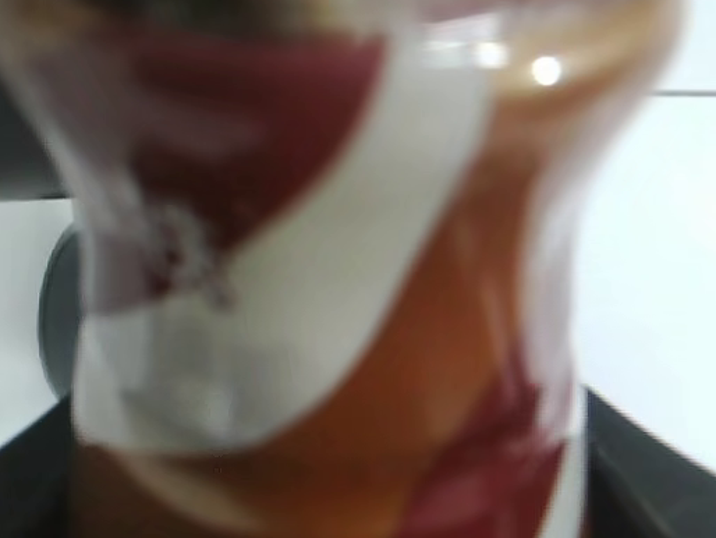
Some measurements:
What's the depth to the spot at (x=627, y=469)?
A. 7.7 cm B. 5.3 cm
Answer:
A
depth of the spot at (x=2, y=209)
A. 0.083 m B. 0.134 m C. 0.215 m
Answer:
C
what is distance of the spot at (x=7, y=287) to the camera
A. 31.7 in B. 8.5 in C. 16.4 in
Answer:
B
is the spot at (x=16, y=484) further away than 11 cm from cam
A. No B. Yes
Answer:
A
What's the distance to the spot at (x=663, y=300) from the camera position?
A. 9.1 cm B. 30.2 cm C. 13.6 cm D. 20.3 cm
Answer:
B
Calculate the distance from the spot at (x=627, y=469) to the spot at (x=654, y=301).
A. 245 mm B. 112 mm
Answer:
A
